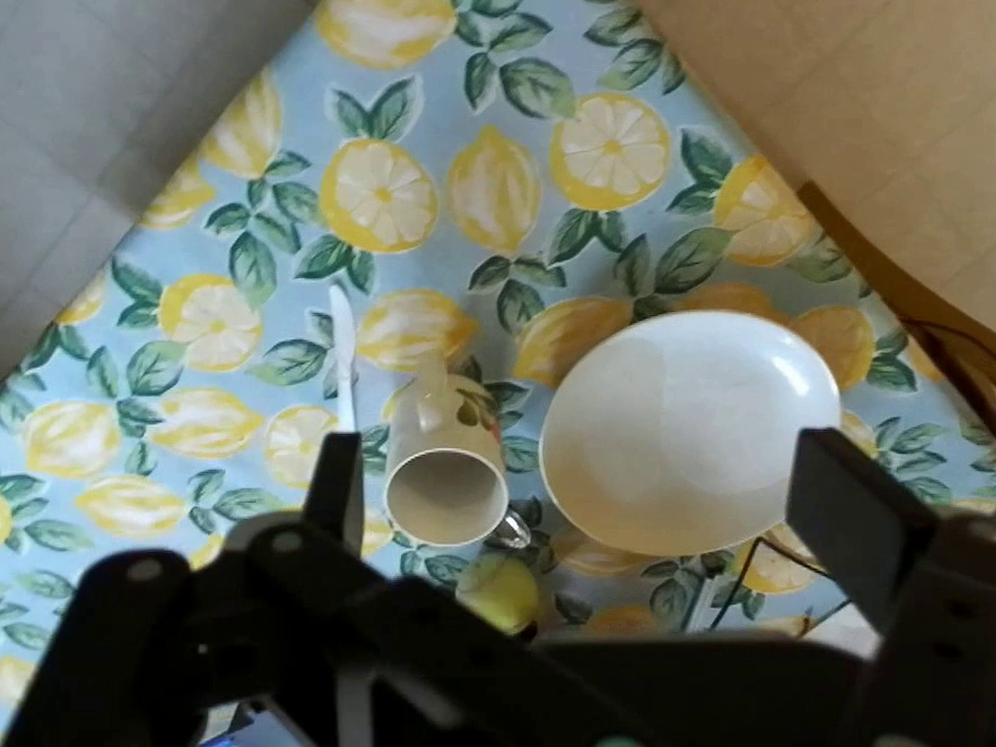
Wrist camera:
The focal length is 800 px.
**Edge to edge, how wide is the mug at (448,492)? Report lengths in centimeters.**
Around 7.3cm

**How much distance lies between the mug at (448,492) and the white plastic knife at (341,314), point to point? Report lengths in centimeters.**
Around 15.0cm

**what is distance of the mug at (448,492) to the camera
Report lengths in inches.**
Around 22.8in

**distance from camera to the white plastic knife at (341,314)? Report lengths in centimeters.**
Around 56.4cm

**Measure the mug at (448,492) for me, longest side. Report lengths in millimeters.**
Around 118mm

